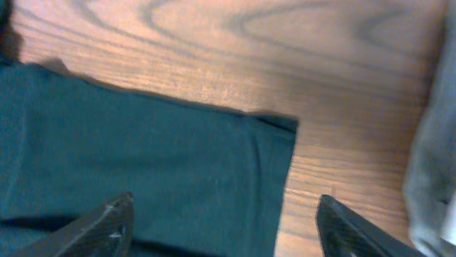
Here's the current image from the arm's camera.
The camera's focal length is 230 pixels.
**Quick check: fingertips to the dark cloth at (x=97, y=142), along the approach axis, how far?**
It's 5.9 inches.

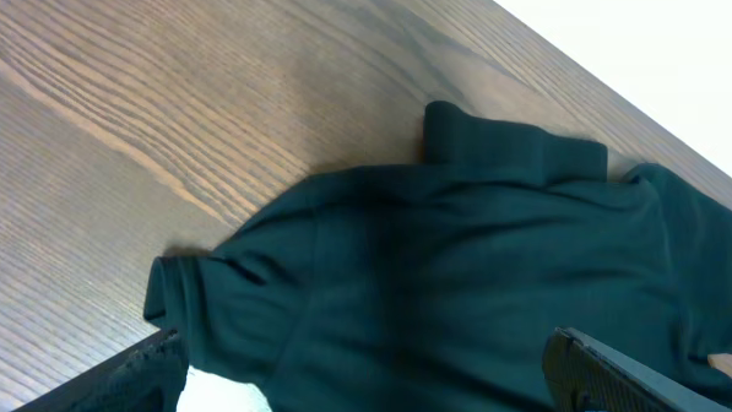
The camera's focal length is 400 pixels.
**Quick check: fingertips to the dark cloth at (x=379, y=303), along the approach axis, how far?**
It's 7.8 inches.

